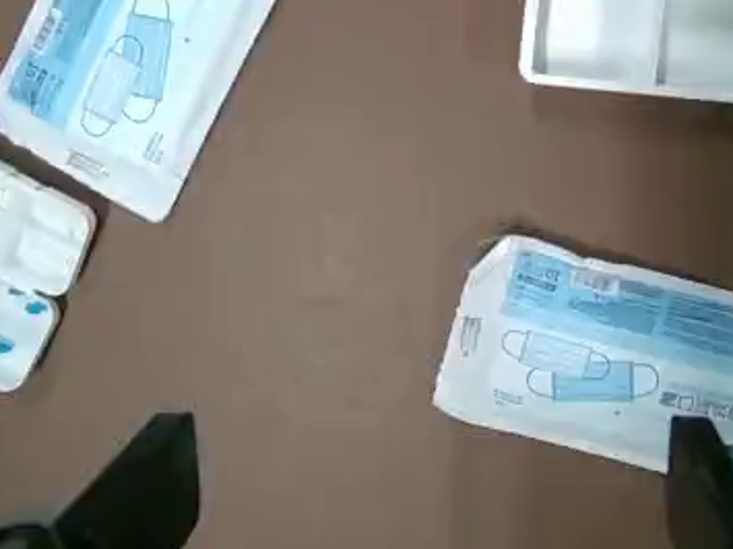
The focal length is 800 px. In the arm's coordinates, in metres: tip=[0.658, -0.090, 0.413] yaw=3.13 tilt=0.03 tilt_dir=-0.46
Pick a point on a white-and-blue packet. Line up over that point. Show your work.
White-and-blue packet: at (626, 349)
Going straight down, the gripper lands at: (493, 173)
Offset right in the image ≈ 0.093 m
Offset up in the image ≈ -0.123 m
Image right, in the arm's axes = (cos(yaw), sin(yaw)) = (cos(3.13), sin(3.13)) = (-1.000, 0.012)
Image up, in the arm's axes = (-sin(yaw), cos(yaw)) = (-0.012, -1.000)
Move = offset right · image right + offset up · image up = 0.093 · (-1.000, 0.012) + (-0.123) · (-0.012, -1.000) = (-0.092, 0.124) m
New position = tip + move = (0.658, -0.090) + (-0.092, 0.124) = (0.566, 0.034) m
Distance to move = √((-0.092)² + 0.124²) = 0.154 m
Lined up already (within 0.02 m)? 0.154 ≥ 0.02, so no
